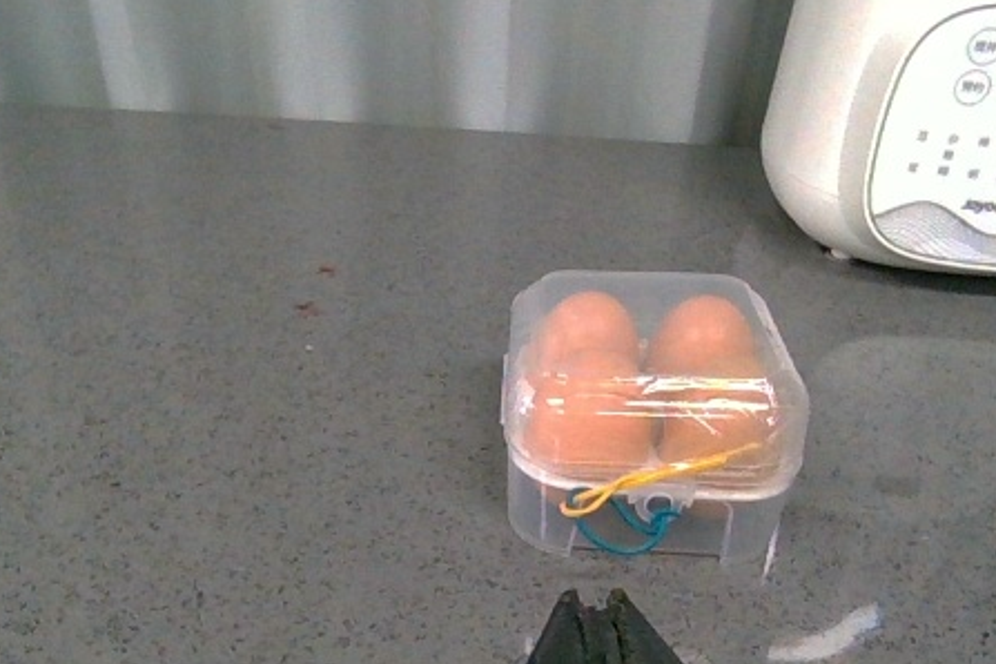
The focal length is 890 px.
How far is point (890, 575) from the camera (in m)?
0.308
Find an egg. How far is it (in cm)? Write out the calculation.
Location: (707, 333)
Opposite edges: (656, 335), (752, 335)
Apparent span = 752 - 656 = 96 px
Physical span ≈ 3.4 cm
Depth = focal length × physical span / apparent span = 890 × 3.4 / 96 = 31.5 cm
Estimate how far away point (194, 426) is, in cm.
35.9
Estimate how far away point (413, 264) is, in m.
0.502
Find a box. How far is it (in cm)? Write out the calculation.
Location: (651, 388)
Opposite edges: (501, 408), (804, 421)
Apparent span = √((804 - 501)² + (421 - 408)²) = 303 px
Physical span ≈ 10.0 cm
Depth = focal length × physical span / apparent span = 890 × 10.0 / 303 = 29.4 cm
